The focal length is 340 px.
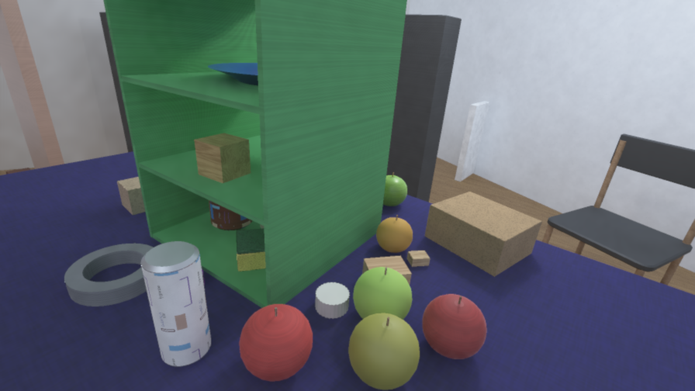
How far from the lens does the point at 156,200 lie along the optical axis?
1.955ft

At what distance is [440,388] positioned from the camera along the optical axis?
379 mm

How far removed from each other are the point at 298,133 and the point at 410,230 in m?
0.291

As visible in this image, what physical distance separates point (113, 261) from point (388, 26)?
54.3 cm

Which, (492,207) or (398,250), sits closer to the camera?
(398,250)

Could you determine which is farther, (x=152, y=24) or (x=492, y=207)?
(x=492, y=207)

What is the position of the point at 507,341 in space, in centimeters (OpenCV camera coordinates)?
(20.7, 18.9, 44.6)

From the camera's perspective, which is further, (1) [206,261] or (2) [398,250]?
(2) [398,250]

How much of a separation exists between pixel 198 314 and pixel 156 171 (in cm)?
26.4

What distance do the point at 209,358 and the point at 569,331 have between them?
1.530 feet

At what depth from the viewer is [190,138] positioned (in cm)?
61.5

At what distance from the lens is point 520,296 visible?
20.82 inches

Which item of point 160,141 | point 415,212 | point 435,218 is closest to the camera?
point 160,141

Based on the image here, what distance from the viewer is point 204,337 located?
1.266ft

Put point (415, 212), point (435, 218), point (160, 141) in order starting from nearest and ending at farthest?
point (160, 141)
point (435, 218)
point (415, 212)

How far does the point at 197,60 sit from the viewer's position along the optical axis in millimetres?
585

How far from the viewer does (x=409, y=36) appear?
179.1cm

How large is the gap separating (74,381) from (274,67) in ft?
1.266

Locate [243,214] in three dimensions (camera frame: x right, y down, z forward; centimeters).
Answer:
(-12.9, 2.4, 42.9)

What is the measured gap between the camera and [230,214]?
61.6cm

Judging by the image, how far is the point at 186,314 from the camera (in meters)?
0.355

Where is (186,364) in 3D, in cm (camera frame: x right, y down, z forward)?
(-17.7, 18.5, 37.9)

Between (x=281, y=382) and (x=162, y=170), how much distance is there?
0.359 m
